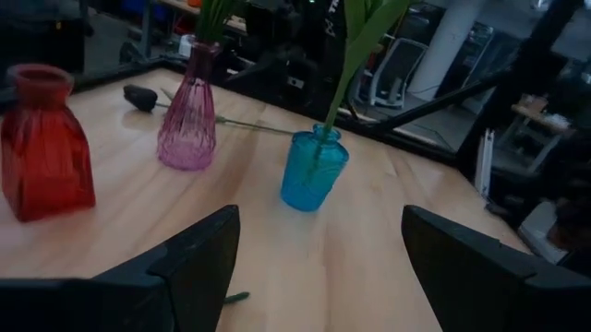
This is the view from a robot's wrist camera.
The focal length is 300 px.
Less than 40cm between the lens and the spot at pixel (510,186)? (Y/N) N
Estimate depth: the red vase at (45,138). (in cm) Approx. 21.7cm
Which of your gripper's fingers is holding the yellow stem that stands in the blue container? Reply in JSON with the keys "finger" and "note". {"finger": null, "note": "The stem in the blue container is green, not yellow, and neither finger is holding it."}
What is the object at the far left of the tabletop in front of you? A red glass vase
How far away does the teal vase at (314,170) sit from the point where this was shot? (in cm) Approx. 33.4cm
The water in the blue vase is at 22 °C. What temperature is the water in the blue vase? 22 °C
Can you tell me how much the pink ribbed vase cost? I can't tell what the pink vase cost from this view.
